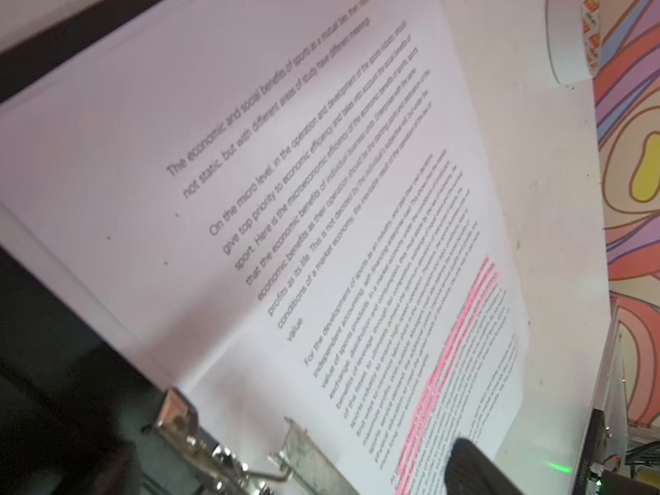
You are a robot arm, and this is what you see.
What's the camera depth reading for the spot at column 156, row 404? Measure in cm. 9.7 cm
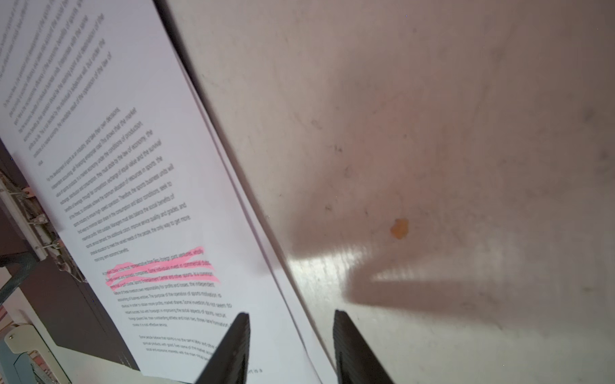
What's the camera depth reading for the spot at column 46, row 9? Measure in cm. 11.1 cm
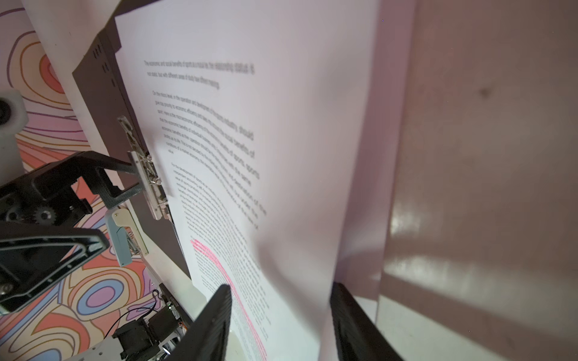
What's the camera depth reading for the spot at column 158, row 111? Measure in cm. 15.9 cm
